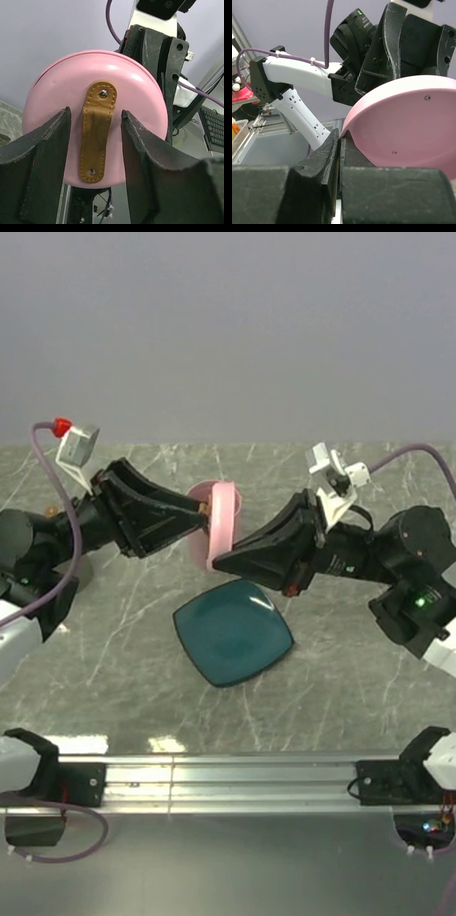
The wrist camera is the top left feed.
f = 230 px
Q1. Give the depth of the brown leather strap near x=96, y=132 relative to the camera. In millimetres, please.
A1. 149

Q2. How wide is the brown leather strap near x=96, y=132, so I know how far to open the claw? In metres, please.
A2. 0.018

